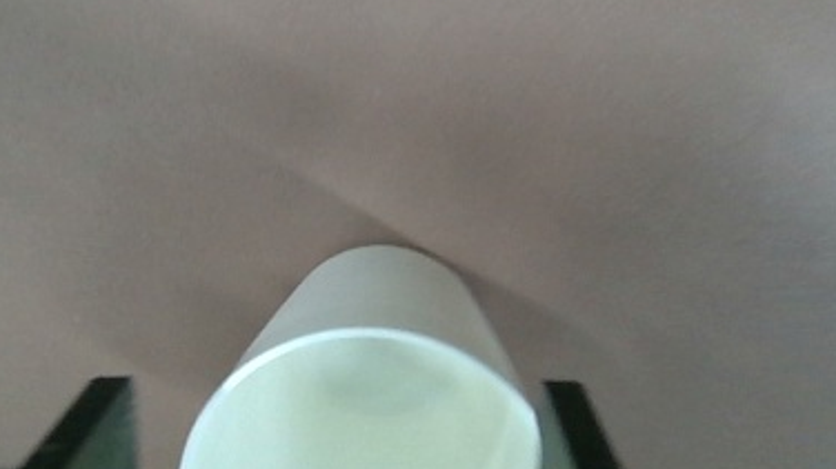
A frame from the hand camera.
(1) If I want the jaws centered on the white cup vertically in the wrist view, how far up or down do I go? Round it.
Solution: Down by 3 cm
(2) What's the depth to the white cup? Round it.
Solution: 22 cm
